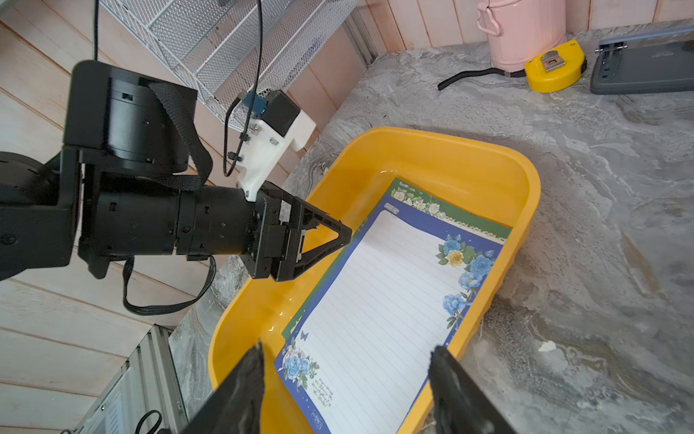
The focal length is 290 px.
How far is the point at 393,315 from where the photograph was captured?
31.2 centimetres

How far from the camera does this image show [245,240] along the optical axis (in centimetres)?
23.7

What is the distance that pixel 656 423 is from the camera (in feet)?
0.62

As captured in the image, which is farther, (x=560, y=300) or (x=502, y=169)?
(x=502, y=169)

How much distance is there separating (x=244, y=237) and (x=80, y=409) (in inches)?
23.62

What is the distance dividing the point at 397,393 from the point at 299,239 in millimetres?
164

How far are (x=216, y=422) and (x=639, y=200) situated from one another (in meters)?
0.34

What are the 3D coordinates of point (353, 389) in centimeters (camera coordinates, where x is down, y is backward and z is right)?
(16.1, -29.5, 0.6)

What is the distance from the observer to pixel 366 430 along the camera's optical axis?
270 millimetres

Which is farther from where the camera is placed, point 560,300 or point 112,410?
point 112,410

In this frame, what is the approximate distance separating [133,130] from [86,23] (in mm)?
365

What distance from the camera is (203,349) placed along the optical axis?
0.46 metres

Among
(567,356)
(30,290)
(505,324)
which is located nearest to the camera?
(567,356)

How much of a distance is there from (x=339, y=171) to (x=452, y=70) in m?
0.27

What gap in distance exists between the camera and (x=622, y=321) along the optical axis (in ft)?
0.71

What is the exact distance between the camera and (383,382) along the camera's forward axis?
0.28 meters

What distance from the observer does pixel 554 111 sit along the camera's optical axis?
332 millimetres

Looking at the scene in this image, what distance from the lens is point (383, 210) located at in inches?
15.40

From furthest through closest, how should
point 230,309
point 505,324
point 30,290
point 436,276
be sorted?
point 30,290, point 230,309, point 436,276, point 505,324

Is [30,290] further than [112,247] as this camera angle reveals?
Yes

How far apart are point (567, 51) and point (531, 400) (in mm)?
363

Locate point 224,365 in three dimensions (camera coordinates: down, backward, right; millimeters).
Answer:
(156, -332, -139)

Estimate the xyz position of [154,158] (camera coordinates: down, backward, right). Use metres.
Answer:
(-0.035, -0.183, -0.124)
